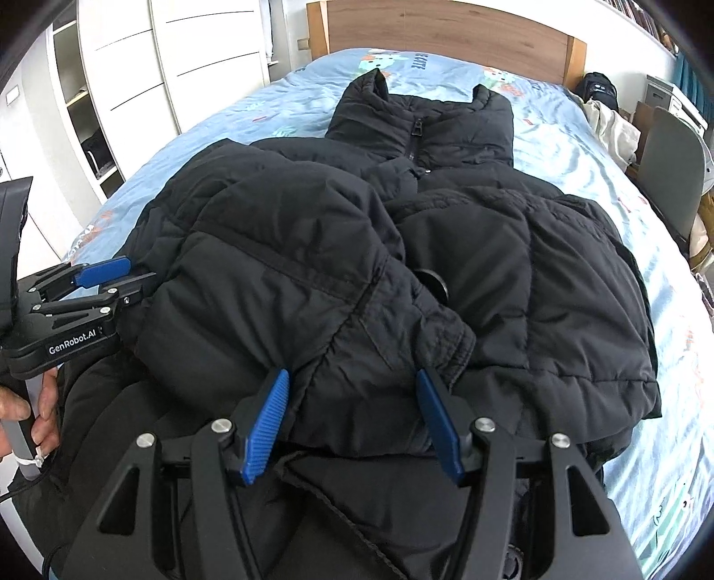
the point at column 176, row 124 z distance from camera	82.9 centimetres
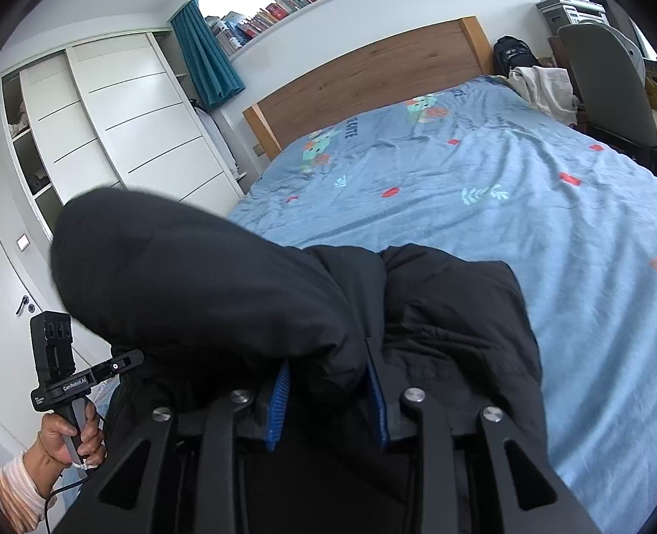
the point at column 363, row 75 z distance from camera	119.5 centimetres
